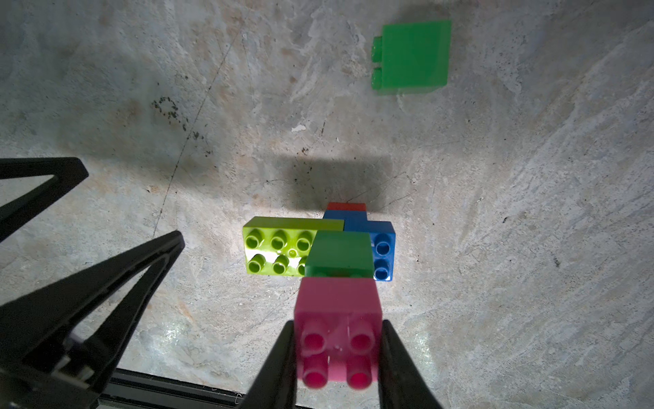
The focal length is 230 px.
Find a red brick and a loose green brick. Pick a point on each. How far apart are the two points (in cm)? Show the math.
Red brick: at (346, 207), depth ~ 19.0 cm
Loose green brick: at (413, 57), depth ~ 14.0 cm
Gap across the image ~ 9.4 cm
Depth gap = 19.0 - 14.0 = 5.0 cm
Distance = sqrt(gap across the image**2 + depth gap**2) = sqrt(9.4**2 + 5.0**2) = 10.6 cm
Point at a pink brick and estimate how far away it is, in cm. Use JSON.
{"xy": [338, 300], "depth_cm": 8.6}
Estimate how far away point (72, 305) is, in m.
0.097
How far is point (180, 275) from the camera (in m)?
0.229
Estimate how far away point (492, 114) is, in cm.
17.3
